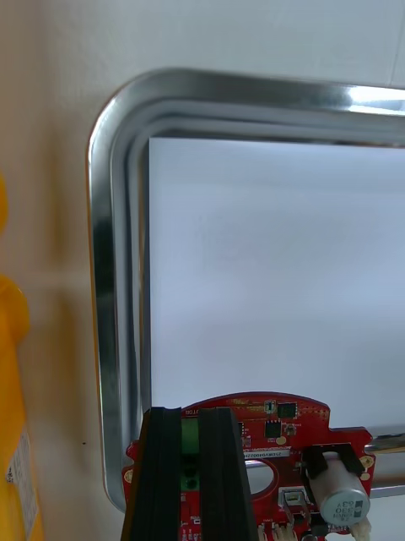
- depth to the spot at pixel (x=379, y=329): 0.222 m.
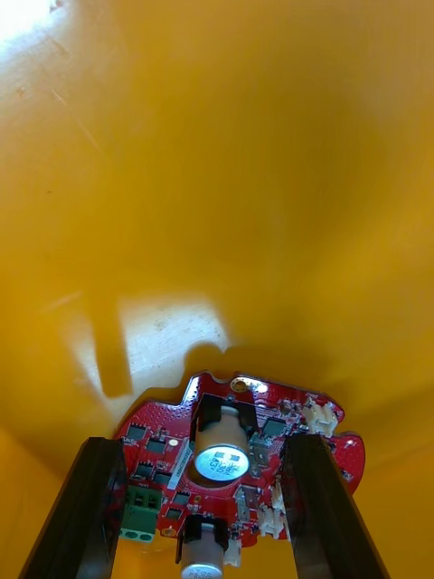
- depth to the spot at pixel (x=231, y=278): 0.098 m.
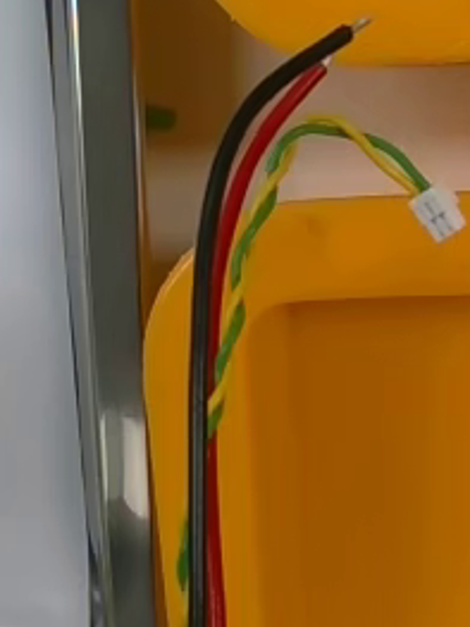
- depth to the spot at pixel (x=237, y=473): 0.153 m.
